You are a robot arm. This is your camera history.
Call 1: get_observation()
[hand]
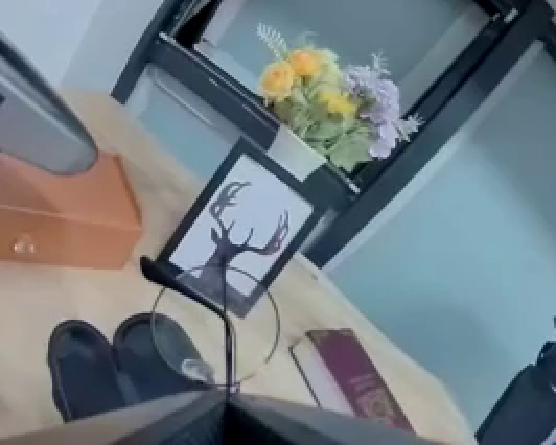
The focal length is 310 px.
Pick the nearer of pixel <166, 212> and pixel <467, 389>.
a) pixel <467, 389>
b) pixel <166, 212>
b)
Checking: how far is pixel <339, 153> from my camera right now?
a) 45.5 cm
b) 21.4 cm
a)
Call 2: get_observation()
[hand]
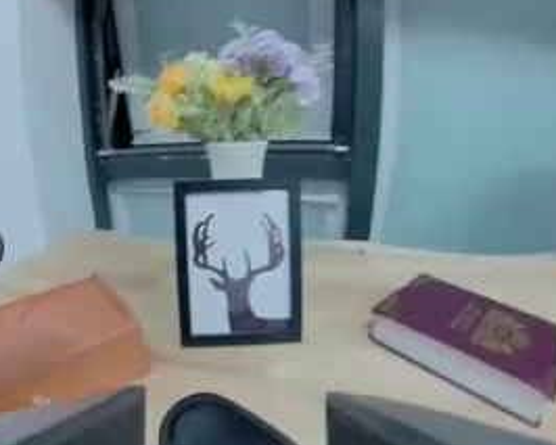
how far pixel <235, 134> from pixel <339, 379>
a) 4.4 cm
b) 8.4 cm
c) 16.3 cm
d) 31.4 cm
d)
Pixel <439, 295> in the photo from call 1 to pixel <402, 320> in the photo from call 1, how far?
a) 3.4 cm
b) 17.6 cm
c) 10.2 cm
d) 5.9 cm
b)
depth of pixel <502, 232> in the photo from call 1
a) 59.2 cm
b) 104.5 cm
b)
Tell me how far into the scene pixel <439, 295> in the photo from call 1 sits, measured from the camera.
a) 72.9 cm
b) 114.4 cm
b)
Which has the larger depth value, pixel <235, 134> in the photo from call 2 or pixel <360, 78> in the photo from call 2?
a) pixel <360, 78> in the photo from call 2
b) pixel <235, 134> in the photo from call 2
a)
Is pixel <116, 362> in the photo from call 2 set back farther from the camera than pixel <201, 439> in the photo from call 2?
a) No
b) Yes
b)
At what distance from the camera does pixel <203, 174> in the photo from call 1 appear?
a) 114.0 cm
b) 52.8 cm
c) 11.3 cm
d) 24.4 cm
a)
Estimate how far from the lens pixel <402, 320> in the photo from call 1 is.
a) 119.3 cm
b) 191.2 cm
a)
